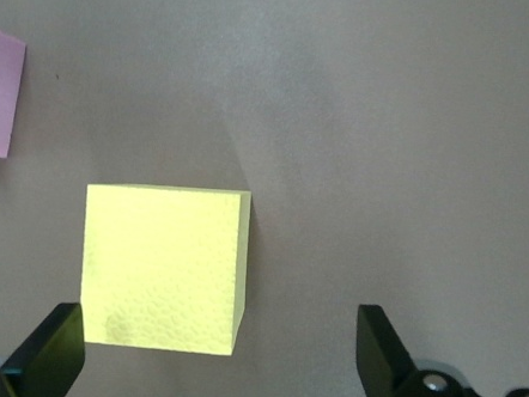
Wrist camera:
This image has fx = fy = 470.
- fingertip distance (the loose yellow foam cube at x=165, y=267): 0.032m
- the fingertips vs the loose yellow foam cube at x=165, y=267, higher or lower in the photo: lower
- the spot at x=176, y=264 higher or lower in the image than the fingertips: higher
